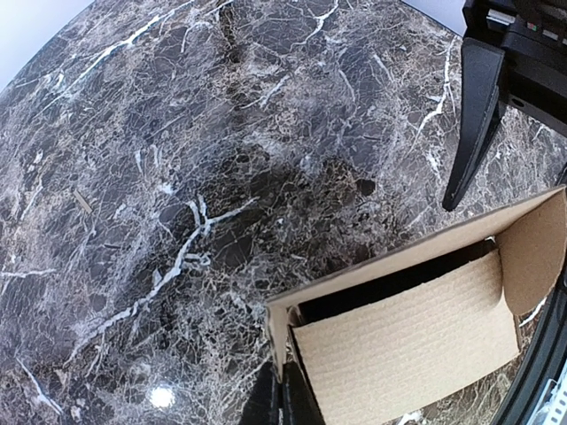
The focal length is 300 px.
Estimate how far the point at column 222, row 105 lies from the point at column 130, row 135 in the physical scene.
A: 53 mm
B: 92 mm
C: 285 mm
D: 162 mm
B
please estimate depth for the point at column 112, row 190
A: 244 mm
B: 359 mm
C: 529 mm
A
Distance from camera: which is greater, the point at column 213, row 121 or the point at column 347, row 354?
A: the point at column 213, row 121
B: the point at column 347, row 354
A
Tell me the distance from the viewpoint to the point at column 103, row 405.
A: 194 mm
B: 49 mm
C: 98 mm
A
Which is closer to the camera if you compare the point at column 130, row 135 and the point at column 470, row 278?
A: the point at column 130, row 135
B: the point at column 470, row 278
B
